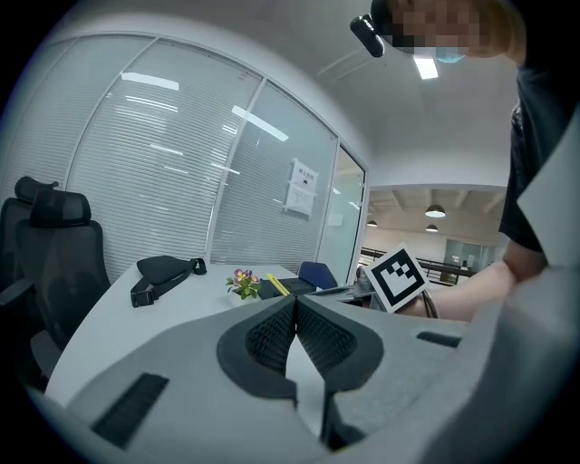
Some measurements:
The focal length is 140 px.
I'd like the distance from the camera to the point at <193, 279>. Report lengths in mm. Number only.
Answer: 555
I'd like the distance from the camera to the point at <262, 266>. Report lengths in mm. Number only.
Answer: 1003
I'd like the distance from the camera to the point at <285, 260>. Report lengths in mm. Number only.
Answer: 1216
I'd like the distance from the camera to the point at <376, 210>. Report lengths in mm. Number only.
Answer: 5119
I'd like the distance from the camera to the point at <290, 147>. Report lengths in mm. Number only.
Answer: 1105
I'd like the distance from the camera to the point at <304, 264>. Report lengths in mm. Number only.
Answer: 1182
